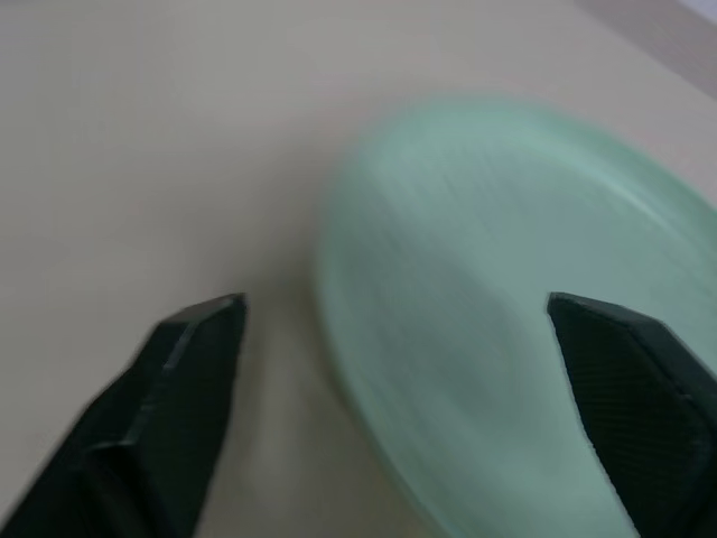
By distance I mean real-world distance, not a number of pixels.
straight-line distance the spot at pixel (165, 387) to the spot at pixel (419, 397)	0.074 m.
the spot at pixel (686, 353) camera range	0.069 m.
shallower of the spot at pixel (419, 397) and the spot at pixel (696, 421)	The spot at pixel (696, 421).
